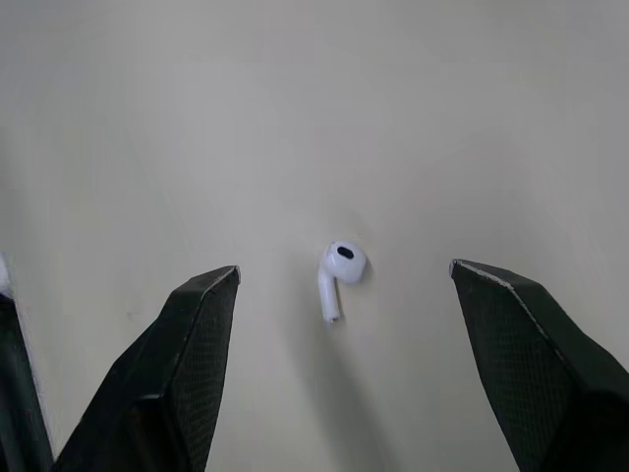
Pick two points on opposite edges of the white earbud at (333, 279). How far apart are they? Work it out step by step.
Actual size ≈ 2.5 cm
Edge pixels: (321, 303), (354, 244)
Size in the image = √((354 − 321)² + (303 − 244)²) = 68 px
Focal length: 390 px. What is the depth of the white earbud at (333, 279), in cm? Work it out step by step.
Depth = focal length × actual size / size in the image = 390 × 2.5 / 68 = 14.3 cm
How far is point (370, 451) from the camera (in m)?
0.14
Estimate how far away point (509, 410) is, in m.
0.07
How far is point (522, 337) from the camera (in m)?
0.07
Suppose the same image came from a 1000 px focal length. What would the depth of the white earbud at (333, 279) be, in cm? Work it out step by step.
Depth = focal length × actual size / size in the image = 1000 × 2.5 / 68 = 36.8 cm
